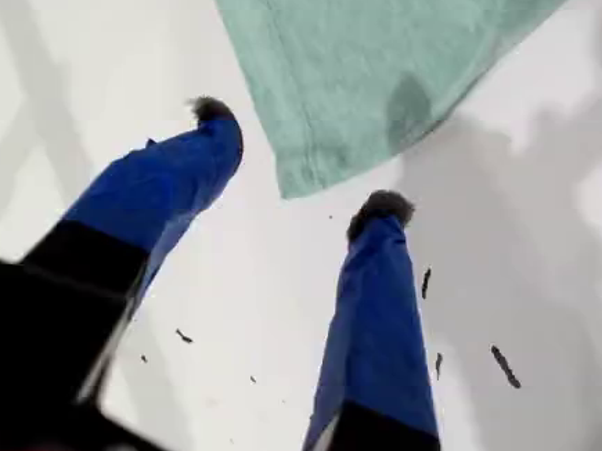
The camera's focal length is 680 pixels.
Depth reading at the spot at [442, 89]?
24.2 centimetres.
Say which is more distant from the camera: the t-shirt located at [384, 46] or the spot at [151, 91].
The spot at [151, 91].
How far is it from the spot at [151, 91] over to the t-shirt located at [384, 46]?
12.8 centimetres.
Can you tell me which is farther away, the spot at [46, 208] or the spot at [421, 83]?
The spot at [46, 208].
